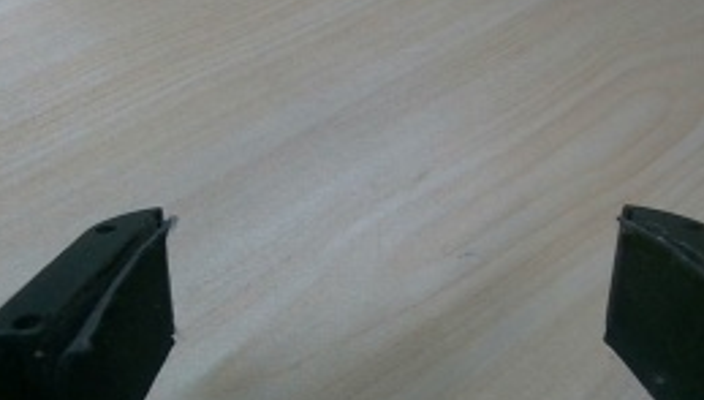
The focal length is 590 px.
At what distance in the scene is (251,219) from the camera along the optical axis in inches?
5.58

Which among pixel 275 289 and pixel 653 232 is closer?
pixel 653 232

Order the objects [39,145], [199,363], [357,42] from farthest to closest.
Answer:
[357,42], [39,145], [199,363]

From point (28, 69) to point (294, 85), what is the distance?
2.80 inches

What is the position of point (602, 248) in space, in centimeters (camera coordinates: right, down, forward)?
(6.3, 1.2, 14.8)

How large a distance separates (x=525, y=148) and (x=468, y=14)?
51 millimetres

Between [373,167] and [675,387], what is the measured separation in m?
0.089

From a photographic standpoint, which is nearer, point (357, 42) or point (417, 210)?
point (417, 210)

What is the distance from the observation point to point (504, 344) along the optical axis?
133mm

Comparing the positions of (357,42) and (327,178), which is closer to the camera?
(327,178)

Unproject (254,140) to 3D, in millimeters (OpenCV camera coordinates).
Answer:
(-25, -16, 153)

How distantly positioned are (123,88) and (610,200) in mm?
132

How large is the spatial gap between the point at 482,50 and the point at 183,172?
0.095 meters

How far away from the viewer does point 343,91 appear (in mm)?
164

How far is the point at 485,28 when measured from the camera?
0.599 ft

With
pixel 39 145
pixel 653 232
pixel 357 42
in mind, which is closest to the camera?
pixel 653 232

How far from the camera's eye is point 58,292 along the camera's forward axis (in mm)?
70

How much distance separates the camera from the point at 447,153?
0.517 feet

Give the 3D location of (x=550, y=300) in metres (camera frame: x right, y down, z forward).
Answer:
(0.047, 0.024, 0.140)

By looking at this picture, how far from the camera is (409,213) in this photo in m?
0.147

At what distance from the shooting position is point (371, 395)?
125mm

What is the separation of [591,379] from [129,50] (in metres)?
0.144

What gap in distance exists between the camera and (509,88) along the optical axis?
6.75 inches
